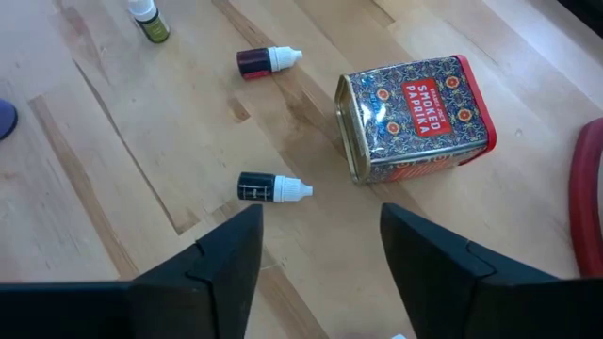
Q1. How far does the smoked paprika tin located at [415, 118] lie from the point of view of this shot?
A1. The camera is 182 mm from the smoked paprika tin located at [415, 118].

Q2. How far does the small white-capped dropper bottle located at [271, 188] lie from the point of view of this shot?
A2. The camera is 197 mm from the small white-capped dropper bottle located at [271, 188].

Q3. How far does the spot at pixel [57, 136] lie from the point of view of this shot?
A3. The camera is 224 mm from the spot at pixel [57, 136].

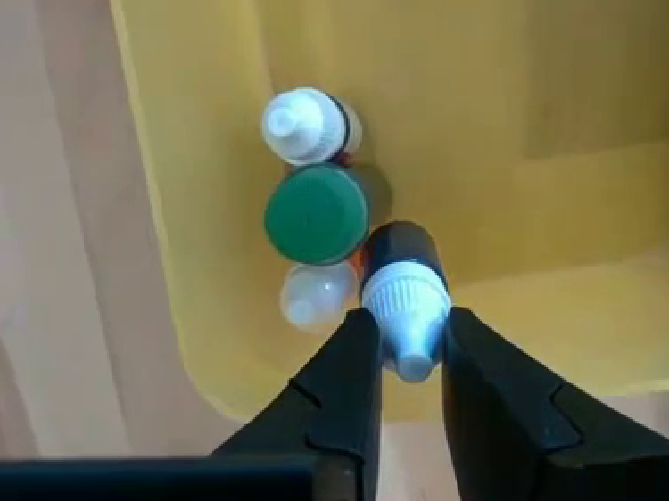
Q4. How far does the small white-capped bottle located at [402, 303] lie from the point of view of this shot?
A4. The camera is 104 mm from the small white-capped bottle located at [402, 303].

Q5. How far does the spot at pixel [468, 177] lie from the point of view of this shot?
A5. The camera is 163 mm from the spot at pixel [468, 177].

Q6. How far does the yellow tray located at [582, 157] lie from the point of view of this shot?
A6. The camera is 156 mm from the yellow tray located at [582, 157].

